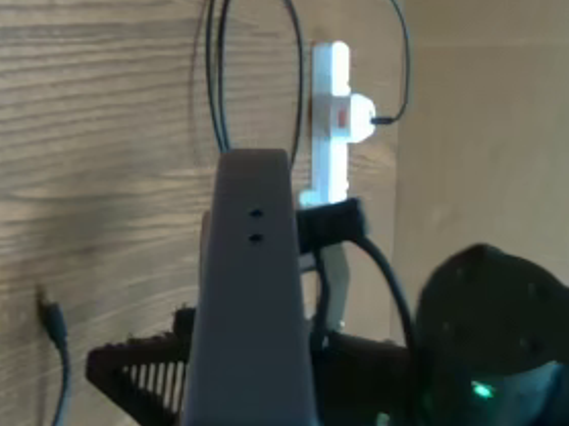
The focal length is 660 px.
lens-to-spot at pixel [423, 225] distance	109 cm
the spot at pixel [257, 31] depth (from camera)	59 cm
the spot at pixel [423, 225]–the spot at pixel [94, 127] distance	78 cm
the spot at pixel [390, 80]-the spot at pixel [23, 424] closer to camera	the spot at pixel [23, 424]
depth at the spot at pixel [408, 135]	109 cm
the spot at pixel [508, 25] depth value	101 cm
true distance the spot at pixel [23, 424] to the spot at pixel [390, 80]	78 cm
